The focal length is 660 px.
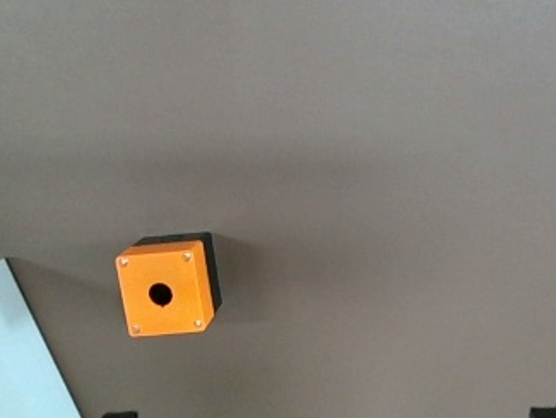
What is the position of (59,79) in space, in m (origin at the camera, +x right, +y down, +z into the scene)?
(-0.203, -0.123, 0.654)

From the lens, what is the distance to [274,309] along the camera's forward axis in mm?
674

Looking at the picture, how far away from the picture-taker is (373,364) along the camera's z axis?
671 millimetres

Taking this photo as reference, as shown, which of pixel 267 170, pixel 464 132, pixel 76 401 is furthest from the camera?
pixel 76 401

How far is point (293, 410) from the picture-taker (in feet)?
2.290

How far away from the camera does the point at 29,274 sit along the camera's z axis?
70.9 cm

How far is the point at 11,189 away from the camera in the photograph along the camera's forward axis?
2.263 feet

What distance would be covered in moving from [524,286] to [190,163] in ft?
1.132

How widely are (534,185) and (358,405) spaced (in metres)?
0.286

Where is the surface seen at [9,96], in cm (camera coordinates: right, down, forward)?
(-25.2, -10.7, 66.7)

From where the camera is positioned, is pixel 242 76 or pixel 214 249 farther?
pixel 214 249

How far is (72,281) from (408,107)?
0.377 m

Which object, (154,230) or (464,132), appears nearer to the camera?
(464,132)

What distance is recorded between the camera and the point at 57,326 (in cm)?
71.8

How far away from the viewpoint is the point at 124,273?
2.045ft

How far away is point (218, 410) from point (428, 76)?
15.86 inches

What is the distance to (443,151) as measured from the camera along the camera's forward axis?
1.993 ft

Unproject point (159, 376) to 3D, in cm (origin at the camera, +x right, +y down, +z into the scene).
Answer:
(-11.8, 17.1, 71.3)

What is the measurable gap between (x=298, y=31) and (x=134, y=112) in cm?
17.4

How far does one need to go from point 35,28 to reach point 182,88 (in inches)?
5.76

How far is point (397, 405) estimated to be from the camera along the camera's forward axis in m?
0.677

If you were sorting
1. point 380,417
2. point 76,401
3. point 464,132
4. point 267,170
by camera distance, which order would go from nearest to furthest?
point 464,132, point 267,170, point 380,417, point 76,401
